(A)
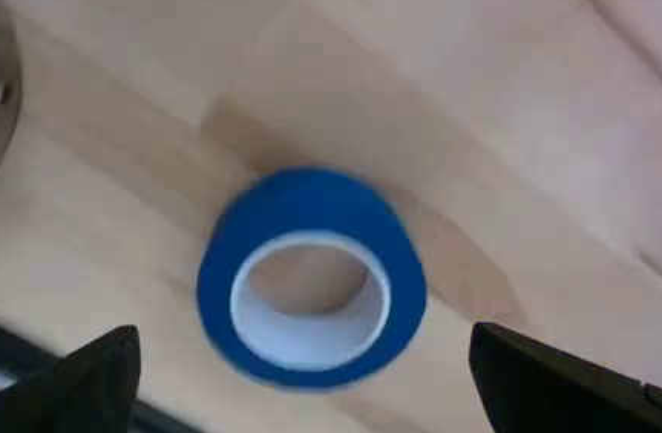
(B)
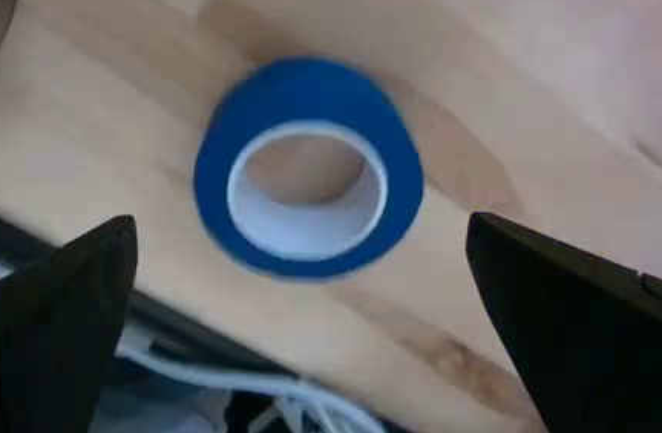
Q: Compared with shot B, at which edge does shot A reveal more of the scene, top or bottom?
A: top
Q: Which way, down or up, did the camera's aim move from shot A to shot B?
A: down
